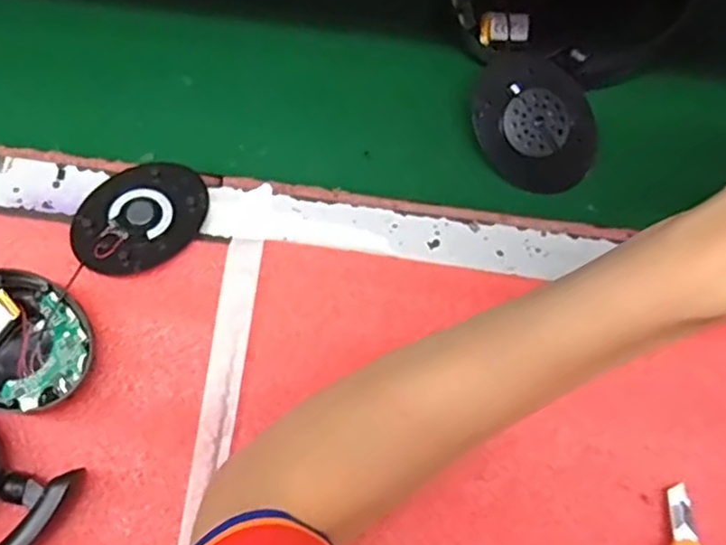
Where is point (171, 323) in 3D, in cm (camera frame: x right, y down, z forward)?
(-11.2, 2.9, 37.9)

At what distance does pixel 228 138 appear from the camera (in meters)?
0.424

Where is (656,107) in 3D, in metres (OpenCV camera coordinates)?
(0.180, -0.104, 0.456)

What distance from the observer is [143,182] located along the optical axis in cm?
39.9

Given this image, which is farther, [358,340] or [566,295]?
[358,340]

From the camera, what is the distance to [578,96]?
1.434ft

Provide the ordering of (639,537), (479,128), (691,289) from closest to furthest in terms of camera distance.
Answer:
(691,289)
(639,537)
(479,128)

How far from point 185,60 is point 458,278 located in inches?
8.72

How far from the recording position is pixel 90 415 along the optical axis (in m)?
0.360

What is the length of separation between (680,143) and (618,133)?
0.143 feet

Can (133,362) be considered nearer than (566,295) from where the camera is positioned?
No

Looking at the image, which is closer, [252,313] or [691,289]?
[691,289]

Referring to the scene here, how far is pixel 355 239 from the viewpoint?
0.412m

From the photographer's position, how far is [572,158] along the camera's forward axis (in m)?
0.433

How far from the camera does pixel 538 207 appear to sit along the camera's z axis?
428 mm

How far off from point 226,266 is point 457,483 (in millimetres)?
174

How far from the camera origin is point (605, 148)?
1.447 ft

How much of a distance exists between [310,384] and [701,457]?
0.690ft

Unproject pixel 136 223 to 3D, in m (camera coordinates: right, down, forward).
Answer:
(-0.135, -0.029, 0.387)

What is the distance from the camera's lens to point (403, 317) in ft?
1.301

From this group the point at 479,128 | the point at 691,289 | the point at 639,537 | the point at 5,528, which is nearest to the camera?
the point at 691,289

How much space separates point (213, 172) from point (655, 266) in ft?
0.879

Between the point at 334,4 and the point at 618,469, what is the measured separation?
26.84 inches
